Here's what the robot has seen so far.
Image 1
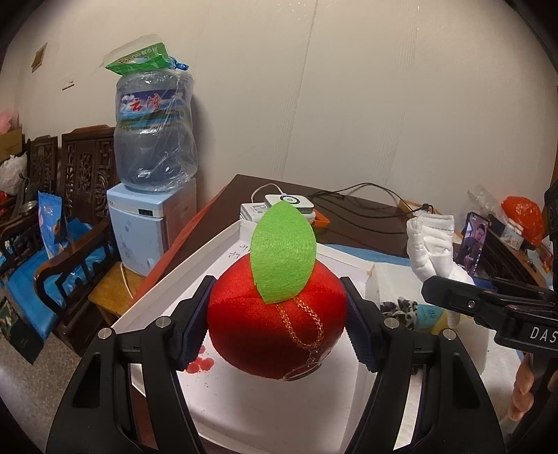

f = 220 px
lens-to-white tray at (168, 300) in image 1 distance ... 9 inches
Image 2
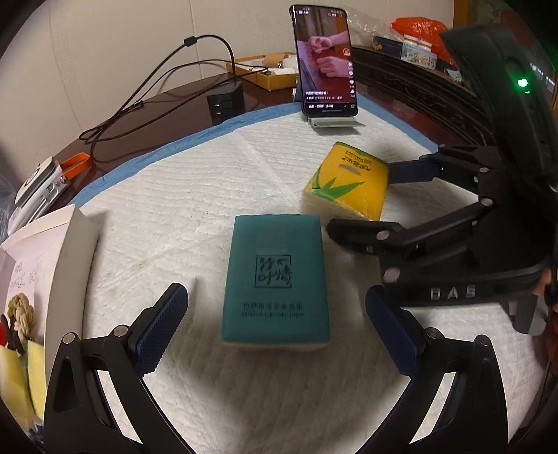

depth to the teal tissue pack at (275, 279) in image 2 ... 4 inches
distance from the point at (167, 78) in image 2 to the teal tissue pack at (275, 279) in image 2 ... 25 inches
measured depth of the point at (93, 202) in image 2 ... 7 inches
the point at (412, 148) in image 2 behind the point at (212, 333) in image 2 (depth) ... 4 inches
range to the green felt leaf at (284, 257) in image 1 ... 3 inches
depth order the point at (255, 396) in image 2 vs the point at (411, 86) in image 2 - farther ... the point at (411, 86) in image 2
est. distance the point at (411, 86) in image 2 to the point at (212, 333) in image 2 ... 29 inches
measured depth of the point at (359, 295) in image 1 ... 4 inches
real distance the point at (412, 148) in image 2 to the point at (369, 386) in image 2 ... 10 inches
